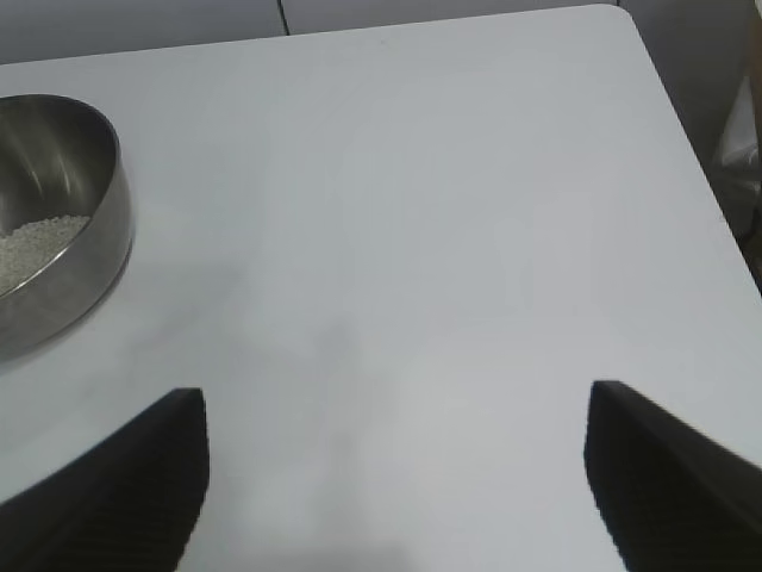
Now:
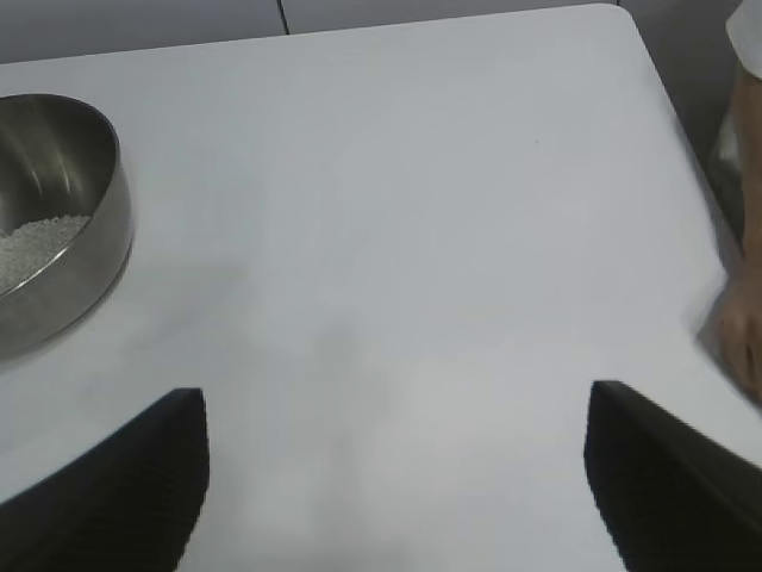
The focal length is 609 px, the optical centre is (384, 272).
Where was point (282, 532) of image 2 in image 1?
[281, 532]
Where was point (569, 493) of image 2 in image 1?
[568, 494]
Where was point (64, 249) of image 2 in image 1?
[65, 249]
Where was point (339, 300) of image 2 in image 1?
[339, 301]
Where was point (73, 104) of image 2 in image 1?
[73, 104]
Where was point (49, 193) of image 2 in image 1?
[49, 194]
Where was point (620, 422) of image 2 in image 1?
on the gripper
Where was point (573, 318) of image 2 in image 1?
[572, 318]
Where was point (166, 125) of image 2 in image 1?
[166, 126]
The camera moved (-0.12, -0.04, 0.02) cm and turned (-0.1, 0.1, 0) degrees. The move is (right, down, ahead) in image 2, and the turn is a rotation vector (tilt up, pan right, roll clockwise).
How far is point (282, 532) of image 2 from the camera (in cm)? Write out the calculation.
Match in image 1: (281, 532)
Lens distortion: small
With the camera's turn undone = (281, 532) rotated by (0.1, -0.1, 0) degrees = (280, 531)
Shift in x = 280 - 282 = -2 px, too small to triangulate
Depth by eye ≈ 31.7 cm
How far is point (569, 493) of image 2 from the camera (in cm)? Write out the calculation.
Match in image 1: (568, 494)
Lens distortion: small
With the camera's turn undone = (568, 494) rotated by (0.1, -0.1, 0) degrees = (567, 493)
Shift in x = 567 - 569 = -2 px, too small to triangulate
Depth by eye ≈ 32.2 cm
